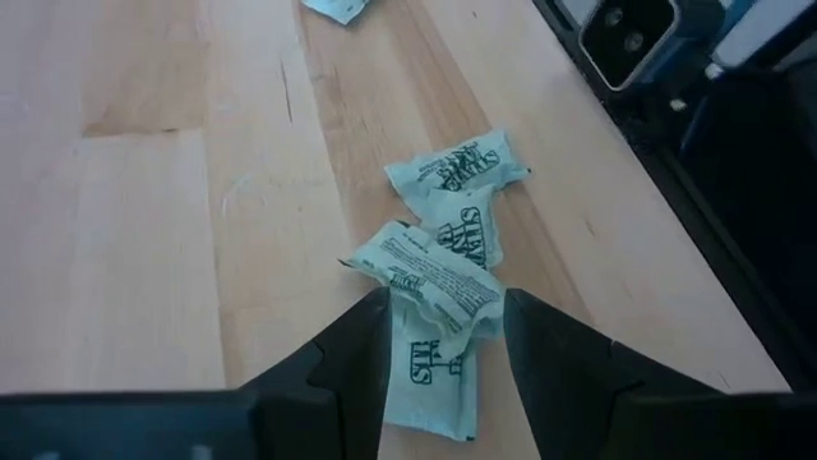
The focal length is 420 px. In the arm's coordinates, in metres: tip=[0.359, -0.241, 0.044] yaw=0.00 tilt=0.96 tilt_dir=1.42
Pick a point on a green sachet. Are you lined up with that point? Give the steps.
Green sachet: at (429, 284)
Where the gripper would land if lowered vertically: (437, 324)
Offset right in the picture ≈ -0.002 m
Offset up in the picture ≈ 0.013 m
Picture right, in the arm's axes = (cos(yaw), sin(yaw)) = (cos(0.00), sin(0.00)) = (1.000, 0.000)
Picture up, in the arm's axes = (-sin(yaw), cos(yaw)) = (0.000, 1.000)
Move = offset right × picture right + offset up × picture up = -0.002 × (1.000, 0.000) + 0.013 × (0.000, 1.000) = (-0.002, 0.013) m
New position = tip + move = (0.359, -0.241) + (-0.002, 0.013) = (0.357, -0.228) m
Distance to move = √((-0.002)² + 0.013²) = 0.013 m
Lined up (within 0.02 m)? 0.013 < 0.02, so yes
